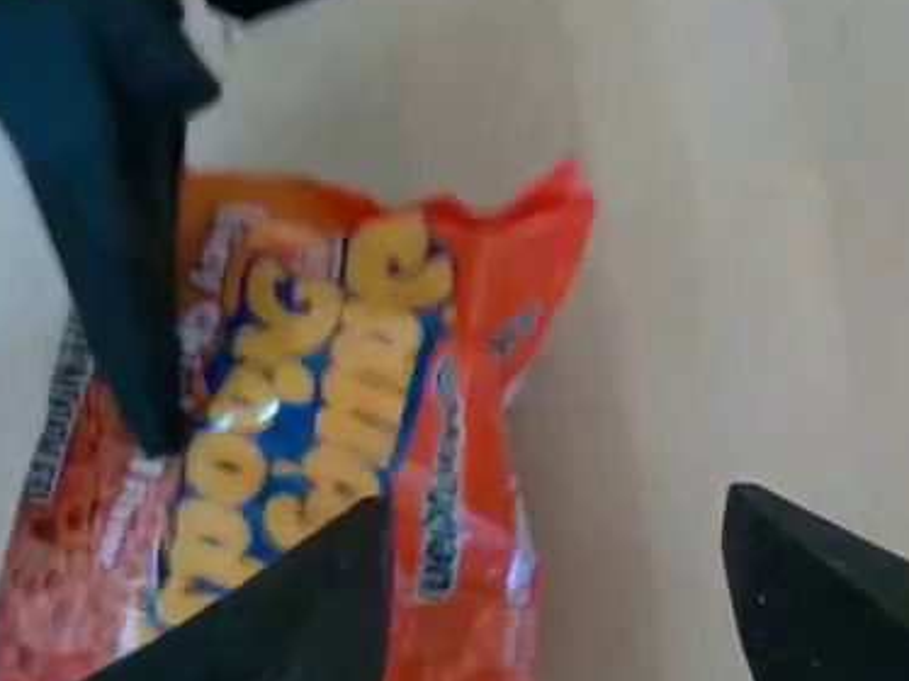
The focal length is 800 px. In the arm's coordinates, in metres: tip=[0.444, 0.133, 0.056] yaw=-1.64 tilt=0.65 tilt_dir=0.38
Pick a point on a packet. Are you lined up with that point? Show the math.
Packet: at (317, 429)
Spot straight below the gripper: (611, 552)
Error right in the image ≈ -0.042 m
Error up in the image ≈ 0.019 m
Image right, in the arm's axes = (cos(yaw), sin(yaw)) = (cos(-1.64), sin(-1.64)) = (-0.069, -0.998)
Image up, in the arm's axes = (-sin(yaw), cos(yaw)) = (0.998, -0.069)
Move = error right * image right + error up * image up = -0.042 * (-0.069, -0.998) + 0.019 * (0.998, -0.069) = (0.022, 0.041) m
Target = tip + move = (0.444, 0.133) + (0.022, 0.041) = (0.466, 0.174) m
Distance to move = sqrt(0.022^2 + 0.041^2) = 0.047 m
Lined up (within 0.02 m)? 0.047 >= 0.02, so no
